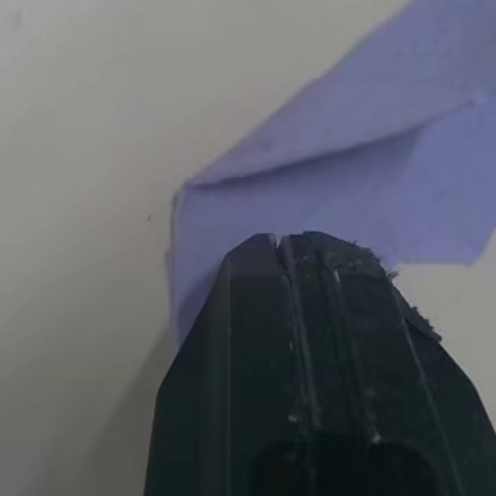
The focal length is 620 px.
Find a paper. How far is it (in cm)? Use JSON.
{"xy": [403, 154], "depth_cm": 11.6}
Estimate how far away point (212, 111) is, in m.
0.119
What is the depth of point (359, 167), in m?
0.113
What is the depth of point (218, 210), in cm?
10.4
